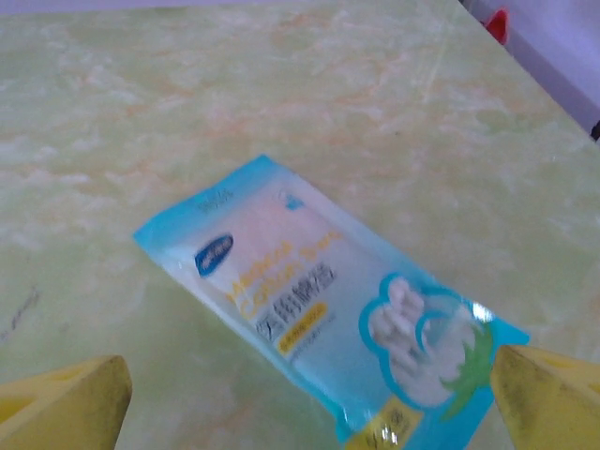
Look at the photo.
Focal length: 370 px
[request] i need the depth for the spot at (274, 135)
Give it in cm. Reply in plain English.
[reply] 24.8cm, roughly.
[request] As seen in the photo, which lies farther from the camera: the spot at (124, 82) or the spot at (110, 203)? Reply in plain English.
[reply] the spot at (124, 82)
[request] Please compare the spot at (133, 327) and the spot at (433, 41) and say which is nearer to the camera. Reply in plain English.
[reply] The nearer one is the spot at (133, 327).
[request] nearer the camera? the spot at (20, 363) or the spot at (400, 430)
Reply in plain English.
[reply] The spot at (400, 430), it seems.
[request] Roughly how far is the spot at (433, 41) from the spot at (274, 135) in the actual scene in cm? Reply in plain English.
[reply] Roughly 19.7cm.
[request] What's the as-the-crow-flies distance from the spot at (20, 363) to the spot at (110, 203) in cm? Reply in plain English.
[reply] 8.9cm or so.
